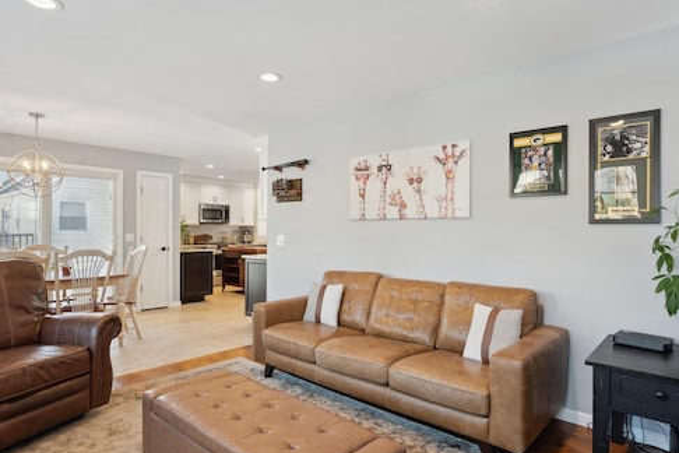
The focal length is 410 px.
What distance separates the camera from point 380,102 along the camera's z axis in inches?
145

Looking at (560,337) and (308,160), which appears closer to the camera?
(560,337)

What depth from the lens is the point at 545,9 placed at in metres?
2.18

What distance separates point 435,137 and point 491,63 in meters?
0.68

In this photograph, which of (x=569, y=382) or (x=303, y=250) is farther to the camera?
(x=303, y=250)

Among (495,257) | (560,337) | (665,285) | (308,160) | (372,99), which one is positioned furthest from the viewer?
(308,160)

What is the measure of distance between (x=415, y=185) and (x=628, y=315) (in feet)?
5.54

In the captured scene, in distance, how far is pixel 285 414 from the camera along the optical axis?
1769 mm

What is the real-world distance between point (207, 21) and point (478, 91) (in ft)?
6.39

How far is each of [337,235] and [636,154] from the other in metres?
2.41

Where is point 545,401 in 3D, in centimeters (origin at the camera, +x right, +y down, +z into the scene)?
(112, 96, 226)

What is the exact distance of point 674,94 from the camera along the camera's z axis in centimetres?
234

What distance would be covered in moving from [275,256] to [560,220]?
114 inches

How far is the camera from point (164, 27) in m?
2.38

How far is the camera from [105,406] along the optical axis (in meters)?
2.83

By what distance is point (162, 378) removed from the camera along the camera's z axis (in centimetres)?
342

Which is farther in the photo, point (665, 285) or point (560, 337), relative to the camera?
point (560, 337)

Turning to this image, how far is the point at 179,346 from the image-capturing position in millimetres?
4385

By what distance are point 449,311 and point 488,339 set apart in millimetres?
426

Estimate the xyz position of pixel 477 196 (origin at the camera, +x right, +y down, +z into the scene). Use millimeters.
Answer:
(1023, -223, 3091)

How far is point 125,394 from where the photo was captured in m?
3.05

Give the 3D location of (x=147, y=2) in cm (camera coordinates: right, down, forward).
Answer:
(-99, -115, 212)

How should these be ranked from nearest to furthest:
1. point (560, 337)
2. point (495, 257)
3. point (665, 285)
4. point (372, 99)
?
point (665, 285) → point (560, 337) → point (495, 257) → point (372, 99)
